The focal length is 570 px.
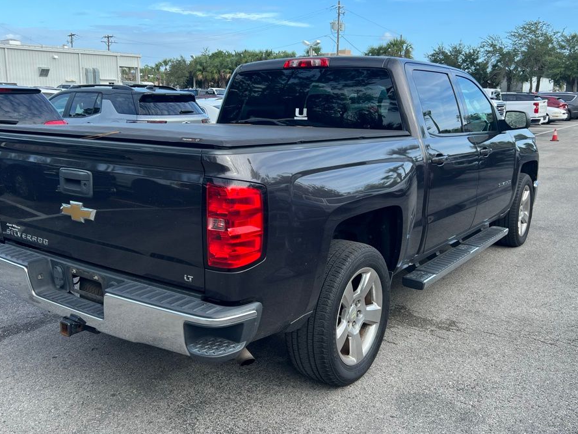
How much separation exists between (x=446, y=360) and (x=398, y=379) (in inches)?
17.3

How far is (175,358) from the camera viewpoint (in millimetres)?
3660

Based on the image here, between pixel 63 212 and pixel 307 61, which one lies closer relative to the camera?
pixel 63 212

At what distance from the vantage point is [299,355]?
3.16 metres

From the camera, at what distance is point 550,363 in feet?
12.1

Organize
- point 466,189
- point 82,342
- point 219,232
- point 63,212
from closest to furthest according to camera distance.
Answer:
1. point 219,232
2. point 63,212
3. point 82,342
4. point 466,189

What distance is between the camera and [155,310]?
2.59m

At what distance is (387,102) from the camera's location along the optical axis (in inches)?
161

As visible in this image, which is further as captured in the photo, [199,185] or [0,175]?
[0,175]

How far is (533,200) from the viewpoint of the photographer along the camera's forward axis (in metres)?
6.72

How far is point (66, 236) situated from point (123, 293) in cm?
64

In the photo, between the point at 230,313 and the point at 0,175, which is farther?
the point at 0,175

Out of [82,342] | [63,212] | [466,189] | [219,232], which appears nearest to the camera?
[219,232]

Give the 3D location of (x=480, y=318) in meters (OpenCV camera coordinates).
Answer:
(1.48, 0.78, 4.45)

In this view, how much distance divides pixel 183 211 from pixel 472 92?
3571mm

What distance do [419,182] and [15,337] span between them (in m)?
2.98

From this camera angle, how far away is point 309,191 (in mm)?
2823

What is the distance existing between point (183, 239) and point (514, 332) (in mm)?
2732

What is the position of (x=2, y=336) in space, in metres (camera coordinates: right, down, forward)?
(-2.00, 0.83, 3.95)

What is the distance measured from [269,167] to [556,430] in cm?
199

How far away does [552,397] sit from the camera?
3.28 m

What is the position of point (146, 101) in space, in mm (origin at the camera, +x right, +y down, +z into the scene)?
(-2462, -1990, 9768)

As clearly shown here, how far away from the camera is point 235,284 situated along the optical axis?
8.42 feet
